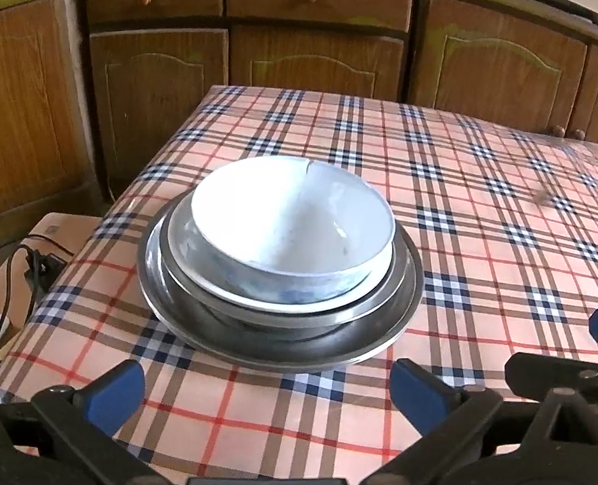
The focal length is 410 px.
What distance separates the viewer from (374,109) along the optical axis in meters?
0.615

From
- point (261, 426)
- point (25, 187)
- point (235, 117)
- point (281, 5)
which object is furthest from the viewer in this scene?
point (25, 187)

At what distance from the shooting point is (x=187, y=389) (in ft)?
0.737

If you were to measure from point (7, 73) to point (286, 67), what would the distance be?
653mm

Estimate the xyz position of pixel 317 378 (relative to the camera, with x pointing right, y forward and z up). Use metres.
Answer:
(0.012, 0.239, -0.082)

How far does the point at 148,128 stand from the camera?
933 mm

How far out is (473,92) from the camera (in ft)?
2.459

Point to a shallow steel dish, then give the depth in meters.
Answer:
(178, 274), 0.229 meters

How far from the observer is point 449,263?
34.9 centimetres

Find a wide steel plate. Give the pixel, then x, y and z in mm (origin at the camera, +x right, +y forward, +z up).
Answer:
(391, 330), at (58, 247, -54)

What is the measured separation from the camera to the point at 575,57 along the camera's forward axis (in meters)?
0.642

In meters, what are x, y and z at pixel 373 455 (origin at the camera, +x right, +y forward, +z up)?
(0.043, 0.202, -0.116)

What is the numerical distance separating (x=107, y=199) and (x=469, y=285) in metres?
1.054

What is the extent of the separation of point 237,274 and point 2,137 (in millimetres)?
960

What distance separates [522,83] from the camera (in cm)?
71.0

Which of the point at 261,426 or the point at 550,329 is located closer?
the point at 261,426

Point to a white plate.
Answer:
(381,275)

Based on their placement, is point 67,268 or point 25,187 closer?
point 67,268

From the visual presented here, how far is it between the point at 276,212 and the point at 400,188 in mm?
195

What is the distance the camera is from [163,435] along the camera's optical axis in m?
0.200
